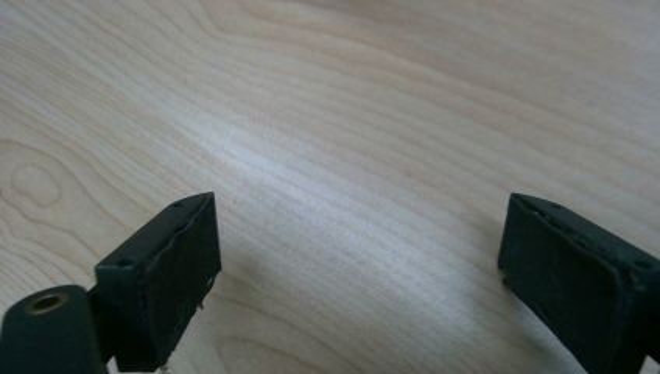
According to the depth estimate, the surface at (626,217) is 101 millimetres from the camera.
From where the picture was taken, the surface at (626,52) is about 125 millimetres away.
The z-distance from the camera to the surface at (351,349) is 96 millimetres.
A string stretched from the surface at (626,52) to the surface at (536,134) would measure 53 millimetres.
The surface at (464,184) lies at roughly 109 millimetres from the camera.
